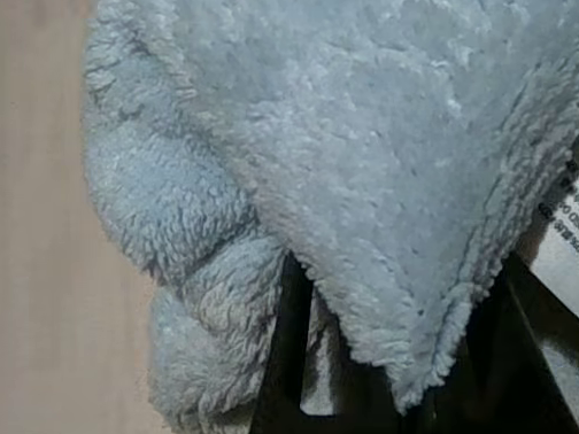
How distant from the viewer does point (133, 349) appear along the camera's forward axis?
180 mm

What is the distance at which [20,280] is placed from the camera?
0.195 metres

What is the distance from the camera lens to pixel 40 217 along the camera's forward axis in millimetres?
199

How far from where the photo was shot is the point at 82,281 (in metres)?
0.189

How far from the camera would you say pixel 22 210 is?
0.659ft

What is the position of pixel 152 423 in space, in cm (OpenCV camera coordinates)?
(-3.1, 4.7, 17.3)

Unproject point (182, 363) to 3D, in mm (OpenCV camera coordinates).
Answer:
(-17, 23, 120)

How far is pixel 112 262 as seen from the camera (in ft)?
0.619

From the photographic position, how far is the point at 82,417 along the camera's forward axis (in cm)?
17.8

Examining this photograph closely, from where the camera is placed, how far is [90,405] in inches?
7.02

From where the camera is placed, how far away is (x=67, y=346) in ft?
0.607
